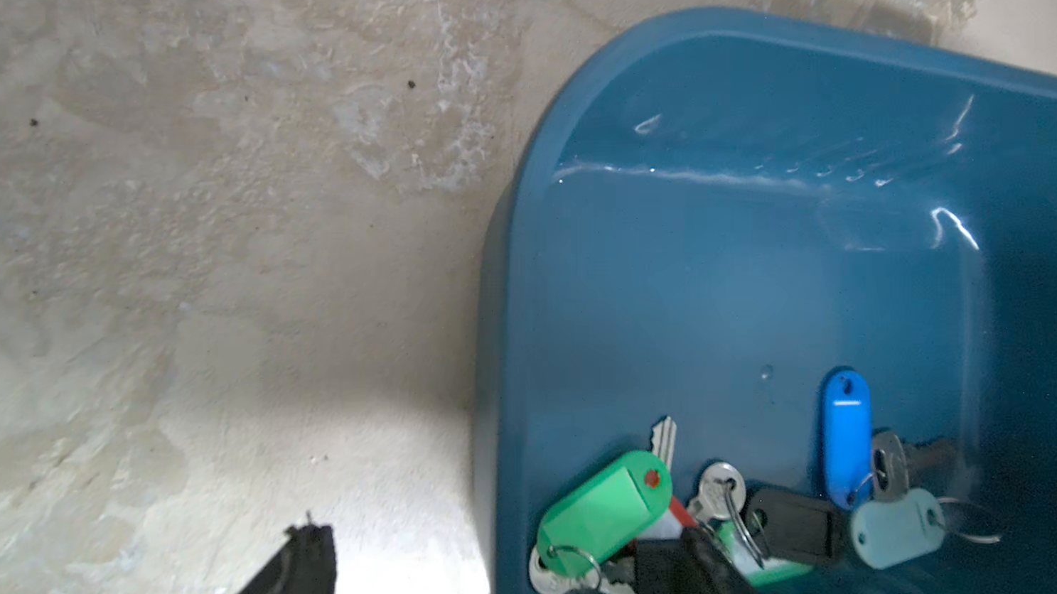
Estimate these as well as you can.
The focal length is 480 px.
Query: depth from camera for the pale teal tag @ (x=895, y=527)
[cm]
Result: about 18.3 cm
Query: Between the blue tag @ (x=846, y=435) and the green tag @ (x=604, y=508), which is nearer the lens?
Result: the green tag
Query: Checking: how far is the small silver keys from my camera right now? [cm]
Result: about 16.5 cm
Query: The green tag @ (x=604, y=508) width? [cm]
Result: about 2.3 cm
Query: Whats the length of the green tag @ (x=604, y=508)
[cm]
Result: about 4.9 cm
